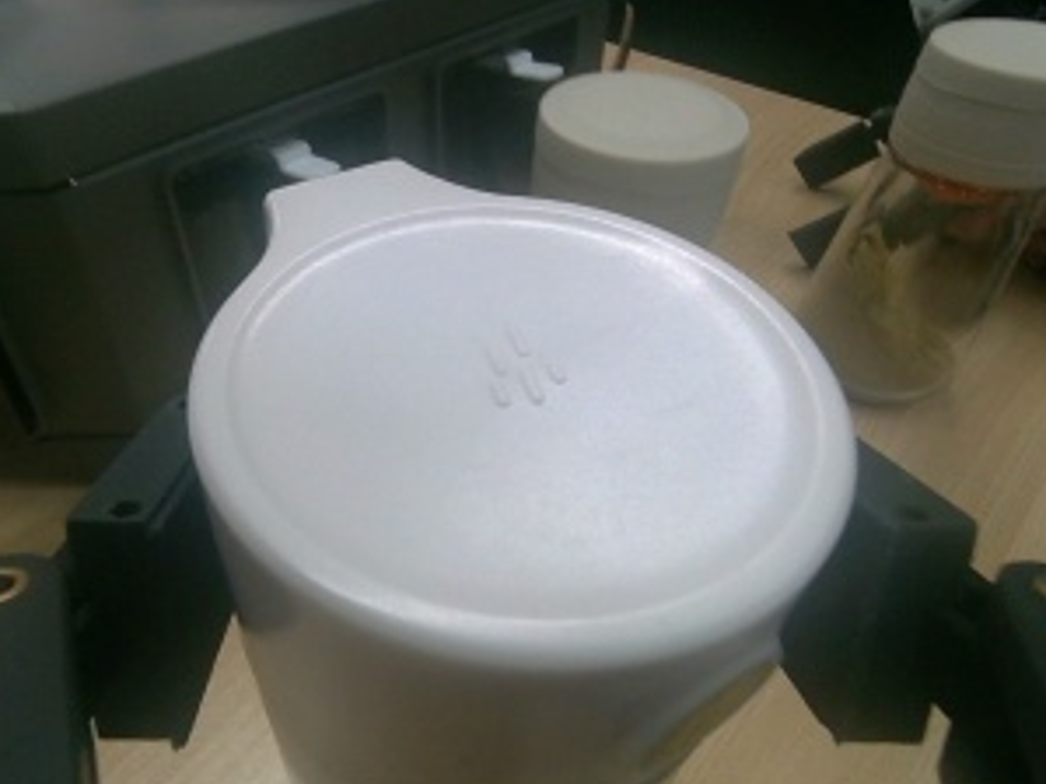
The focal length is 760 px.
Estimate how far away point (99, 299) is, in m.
0.21
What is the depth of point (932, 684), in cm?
7.1
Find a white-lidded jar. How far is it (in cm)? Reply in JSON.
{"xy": [516, 474], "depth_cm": 6.8}
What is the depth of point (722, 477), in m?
0.07
